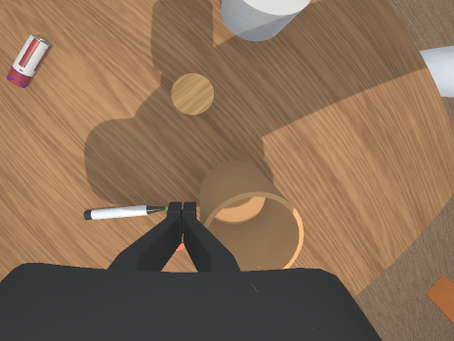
[request] How far away does the battery seen at (28,60) sit from the point where this was shot in cm?
[reply] Estimated at 17.5 centimetres.
[request] Which is closer to the camera if you compare the mug seen at (250,219) and the cylinder seen at (192,94)?
[reply] The cylinder.
[request] How far into the scene is point (334,55), counting from the camera in cm?
[reply] About 22.7 centimetres.
[request] Less than 40 centimetres from the camera: is that where point (64,92) is?
[reply] yes
[request] Find the depth of the pen seen at (122,212). (in cm)
[reply] Approximately 23.1 centimetres.
[request] How much distance separates the camera from point (60,155) in cm?
[reply] It's 22.1 centimetres away.
